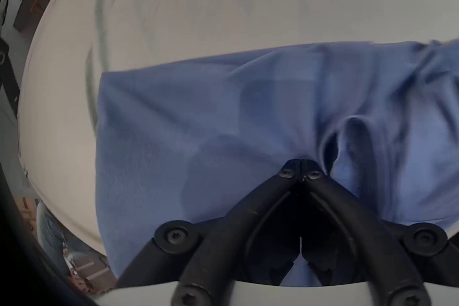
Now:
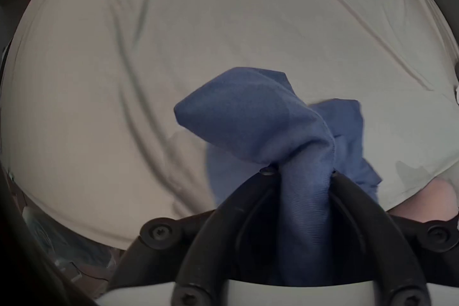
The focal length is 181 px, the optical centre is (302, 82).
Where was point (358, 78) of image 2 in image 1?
[423, 0]
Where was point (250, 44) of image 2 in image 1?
out of view
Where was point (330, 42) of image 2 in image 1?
out of view
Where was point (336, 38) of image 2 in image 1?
out of view
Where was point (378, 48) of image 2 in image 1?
out of view
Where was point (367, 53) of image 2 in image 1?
out of view
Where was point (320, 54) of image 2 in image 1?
out of view
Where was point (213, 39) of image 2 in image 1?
out of view
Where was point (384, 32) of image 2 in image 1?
out of view
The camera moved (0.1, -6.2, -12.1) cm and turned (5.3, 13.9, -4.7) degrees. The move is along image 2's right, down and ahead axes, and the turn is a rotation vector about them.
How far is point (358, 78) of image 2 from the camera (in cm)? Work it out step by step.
In image 1: (423, 0)
Lens distortion: too large to triangulate
Estimated depth ≈ 33.1 cm
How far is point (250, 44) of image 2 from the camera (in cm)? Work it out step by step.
In image 1: out of view, so can't triangulate
Estimated depth ≈ 28.2 cm
